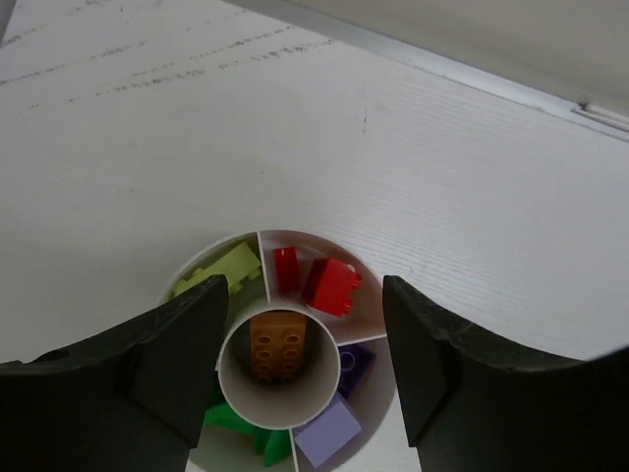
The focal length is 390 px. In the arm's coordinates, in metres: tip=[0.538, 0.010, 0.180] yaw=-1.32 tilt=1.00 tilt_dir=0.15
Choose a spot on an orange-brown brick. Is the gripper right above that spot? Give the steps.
Orange-brown brick: at (278, 331)
Spot straight below the gripper: (284, 282)
Gap right in the image ≈ -0.005 m
Gap up in the image ≈ -0.029 m
Image right, in the arm's axes = (cos(yaw), sin(yaw)) = (cos(-1.32), sin(-1.32)) = (0.248, -0.969)
Image up, in the arm's axes = (-sin(yaw), cos(yaw)) = (0.969, 0.248)
Move = gap right · image right + gap up · image up = -0.005 · (0.248, -0.969) + (-0.029) · (0.969, 0.248) = (-0.029, -0.002) m
Goal = tip + move = (0.538, 0.010) + (-0.029, -0.002) = (0.509, 0.008) m
Length of the move = √((-0.029)² + (-0.002)²) = 0.029 m
Lined up (within 0.02 m)? 0.029 ≥ 0.02, so no
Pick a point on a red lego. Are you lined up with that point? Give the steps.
Red lego: at (332, 279)
Spot straight below the gripper: (284, 282)
Gap right in the image ≈ 0.026 m
Gap up in the image ≈ 0.002 m
Image right, in the arm's axes = (cos(yaw), sin(yaw)) = (cos(-1.32), sin(-1.32)) = (0.248, -0.969)
Image up, in the arm's axes = (-sin(yaw), cos(yaw)) = (0.969, 0.248)
Move = gap right · image right + gap up · image up = 0.026 · (0.248, -0.969) + 0.002 · (0.969, 0.248) = (0.008, -0.025) m
Goal = tip + move = (0.538, 0.010) + (0.008, -0.025) = (0.546, -0.015) m
Length of the move = √(0.008² + (-0.025)²) = 0.026 m
Lined up (within 0.02 m)? 0.026 ≥ 0.02, so no
